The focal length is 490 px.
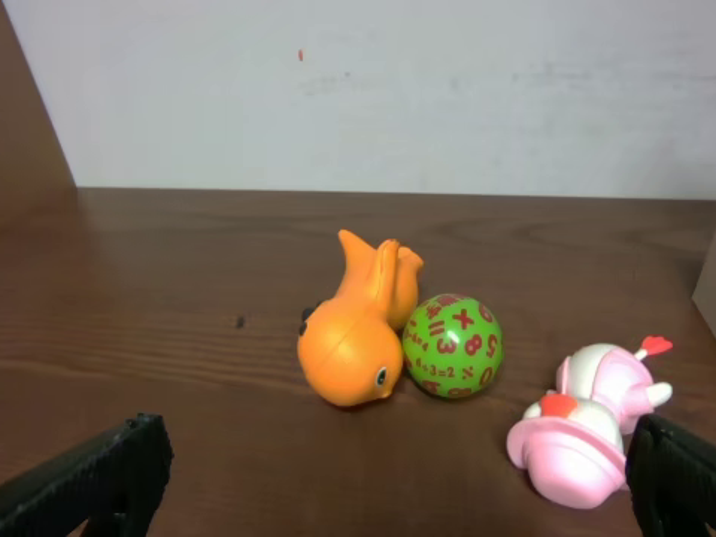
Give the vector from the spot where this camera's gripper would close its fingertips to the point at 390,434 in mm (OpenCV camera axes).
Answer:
(15, 71, 209)

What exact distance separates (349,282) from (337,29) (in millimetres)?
349

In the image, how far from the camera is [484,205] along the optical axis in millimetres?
584

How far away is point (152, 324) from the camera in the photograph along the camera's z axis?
0.424 meters

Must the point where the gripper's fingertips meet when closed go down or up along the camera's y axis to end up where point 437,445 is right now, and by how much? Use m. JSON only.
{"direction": "down", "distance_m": 0.074}

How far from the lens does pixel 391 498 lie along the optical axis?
0.871 ft

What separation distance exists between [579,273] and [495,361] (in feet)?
0.641

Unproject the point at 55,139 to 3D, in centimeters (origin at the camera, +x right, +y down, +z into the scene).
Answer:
(-42.7, -18.3, 71.2)

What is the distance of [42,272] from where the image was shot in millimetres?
522

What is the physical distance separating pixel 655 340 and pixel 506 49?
0.350m

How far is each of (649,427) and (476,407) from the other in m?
0.244

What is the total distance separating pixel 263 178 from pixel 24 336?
34.3 centimetres

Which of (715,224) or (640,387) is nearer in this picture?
(640,387)

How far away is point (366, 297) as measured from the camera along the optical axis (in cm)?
32.6

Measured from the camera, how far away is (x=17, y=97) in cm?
65.2

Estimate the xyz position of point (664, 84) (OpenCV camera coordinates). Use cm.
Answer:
(33.5, -20.1, 50.3)

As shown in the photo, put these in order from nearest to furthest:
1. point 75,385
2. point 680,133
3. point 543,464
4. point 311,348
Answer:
point 543,464 < point 311,348 < point 75,385 < point 680,133

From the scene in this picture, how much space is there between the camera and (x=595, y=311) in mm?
393

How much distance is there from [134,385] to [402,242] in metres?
0.287

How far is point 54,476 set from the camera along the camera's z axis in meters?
0.072

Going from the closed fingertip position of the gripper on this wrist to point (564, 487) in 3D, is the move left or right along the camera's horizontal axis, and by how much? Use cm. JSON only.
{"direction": "right", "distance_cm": 9.9}

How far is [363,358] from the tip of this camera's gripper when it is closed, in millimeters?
201

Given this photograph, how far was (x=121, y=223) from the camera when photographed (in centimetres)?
61.5

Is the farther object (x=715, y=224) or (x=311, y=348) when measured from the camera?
(x=715, y=224)

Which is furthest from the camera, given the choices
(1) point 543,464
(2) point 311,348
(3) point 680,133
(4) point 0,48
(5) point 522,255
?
(4) point 0,48

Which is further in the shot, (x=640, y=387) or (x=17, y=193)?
(x=17, y=193)

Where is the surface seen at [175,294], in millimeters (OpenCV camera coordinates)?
(-170, 25, 465)
